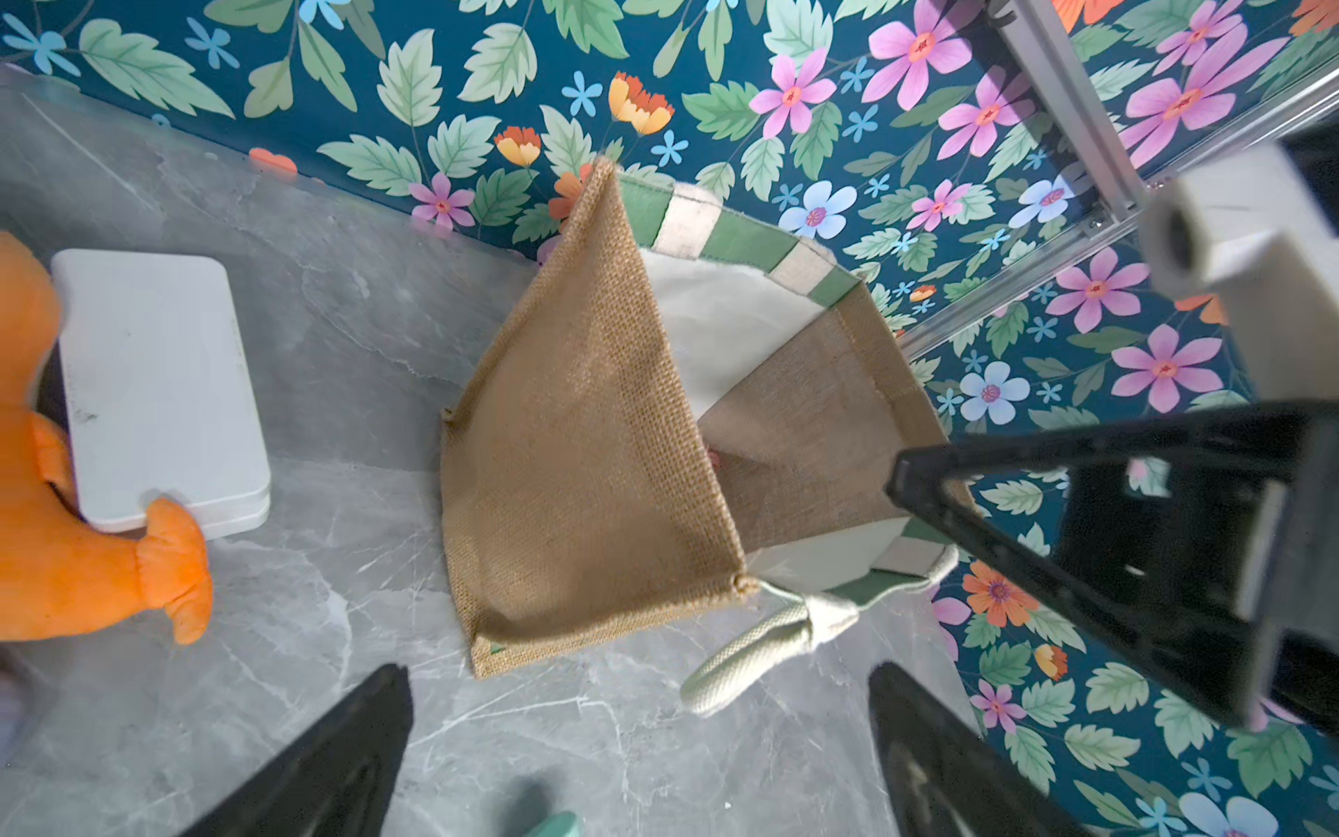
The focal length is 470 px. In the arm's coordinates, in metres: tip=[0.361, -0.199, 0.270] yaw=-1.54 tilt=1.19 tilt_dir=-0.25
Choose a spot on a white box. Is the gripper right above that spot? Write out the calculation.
White box: at (158, 382)
Where the gripper would land: (390, 752)
Gap right in the image ~ -0.160 m
Gap up in the image ~ 0.137 m
Image right, in the arm's axes = (cos(yaw), sin(yaw)) = (cos(-1.54), sin(-1.54)) = (0.031, -1.000)
Image up, in the arm's axes = (-sin(yaw), cos(yaw)) = (1.000, 0.031)
Move = gap right * image right + gap up * image up = -0.160 * (0.031, -1.000) + 0.137 * (1.000, 0.031) = (0.132, 0.164) m
Goal = tip + move = (0.361, -0.199) + (0.132, 0.164) = (0.493, -0.035) m
Length of the move = sqrt(0.132**2 + 0.164**2) = 0.211 m
Lined up (within 0.02 m)? 0.211 >= 0.02, so no
